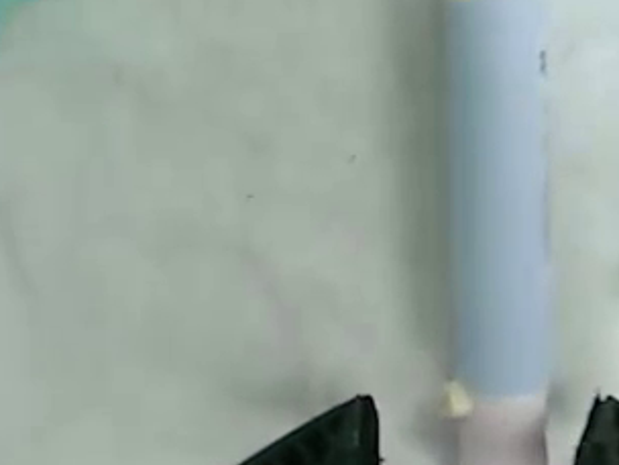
The pen seen at (497, 174) is at a depth of 12 cm.
In the real scene, the spot at pixel (318, 463) and the pen seen at (497, 174) are separated by 5 cm, point to point.
The spot at pixel (9, 211) lies at roughly 14 cm from the camera.
The spot at pixel (49, 219) is at a depth of 14 cm.
The spot at pixel (497, 300) is at a depth of 13 cm.
Of the spot at pixel (318, 463) and the spot at pixel (603, 378), the camera is closer to the spot at pixel (318, 463).
The range from the camera to the spot at pixel (424, 347) is 14 cm.
From the spot at pixel (49, 219) to the spot at pixel (497, 300) it is 6 cm.
